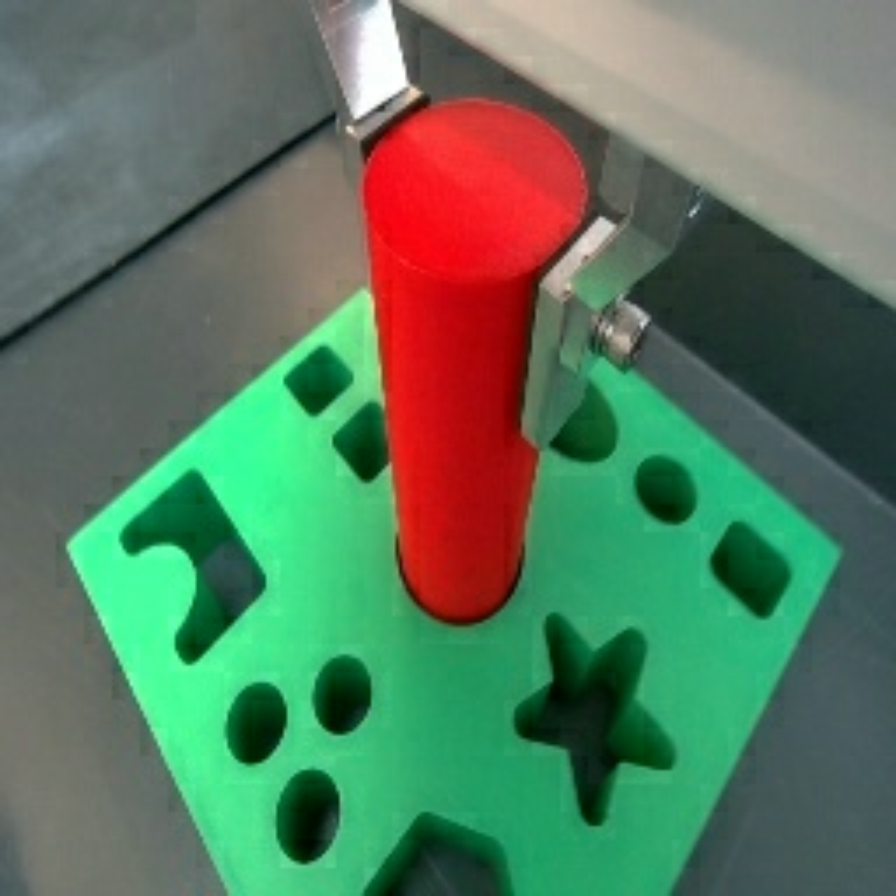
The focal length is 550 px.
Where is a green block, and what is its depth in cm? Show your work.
Location: (323, 733)
Edges: (142, 483), (724, 783)
Apparent size = sqrt((724 - 142)^2 + (783 - 483)^2) = 655 px
True size ≈ 25.1 cm
Depth = focal length * true size / apparent size = 550 * 25.1 / 655 = 21.1 cm
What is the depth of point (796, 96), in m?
0.063
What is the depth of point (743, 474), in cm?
24.2
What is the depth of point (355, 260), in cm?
38.0
